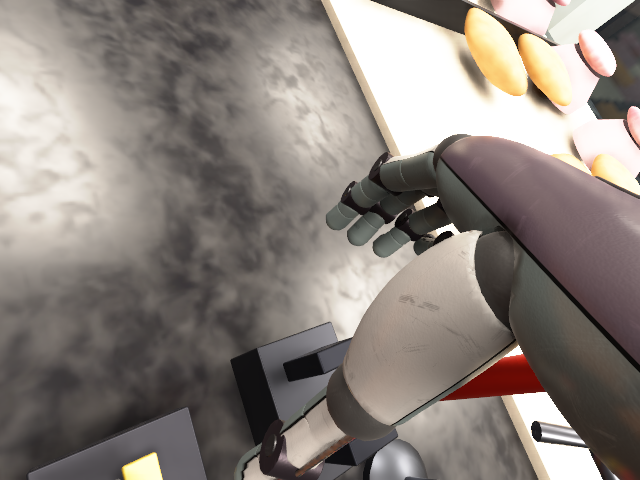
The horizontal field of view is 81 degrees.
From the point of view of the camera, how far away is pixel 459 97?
3.005 ft

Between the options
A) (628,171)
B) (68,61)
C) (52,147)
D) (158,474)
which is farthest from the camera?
(628,171)

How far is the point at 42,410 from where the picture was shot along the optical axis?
297 millimetres

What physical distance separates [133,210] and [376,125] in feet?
1.552

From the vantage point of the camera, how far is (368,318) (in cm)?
9.6

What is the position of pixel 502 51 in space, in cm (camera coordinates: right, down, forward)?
(44.4, -45.8, 91.4)

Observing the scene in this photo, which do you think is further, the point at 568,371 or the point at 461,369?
the point at 461,369

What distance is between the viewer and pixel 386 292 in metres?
0.093

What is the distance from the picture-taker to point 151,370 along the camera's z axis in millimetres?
349

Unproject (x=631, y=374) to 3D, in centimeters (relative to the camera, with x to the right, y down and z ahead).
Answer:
(4.2, 1.8, 5.1)

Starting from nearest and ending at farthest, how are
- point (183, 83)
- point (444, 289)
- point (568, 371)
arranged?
1. point (568, 371)
2. point (444, 289)
3. point (183, 83)

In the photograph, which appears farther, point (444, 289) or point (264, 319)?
point (264, 319)

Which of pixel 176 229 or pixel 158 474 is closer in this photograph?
pixel 158 474

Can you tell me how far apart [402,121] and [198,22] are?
1.284 ft

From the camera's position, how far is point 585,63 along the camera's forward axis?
47.29 inches

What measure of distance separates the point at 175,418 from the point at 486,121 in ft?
3.103

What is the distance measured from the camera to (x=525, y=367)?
0.622ft

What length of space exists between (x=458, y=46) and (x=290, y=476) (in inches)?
46.51

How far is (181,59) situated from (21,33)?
174mm

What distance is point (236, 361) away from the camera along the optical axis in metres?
0.377

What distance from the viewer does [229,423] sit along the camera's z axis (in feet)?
1.204

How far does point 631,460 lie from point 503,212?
47 millimetres

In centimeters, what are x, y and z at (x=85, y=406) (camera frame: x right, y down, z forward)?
(-19.5, 13.9, 31.3)
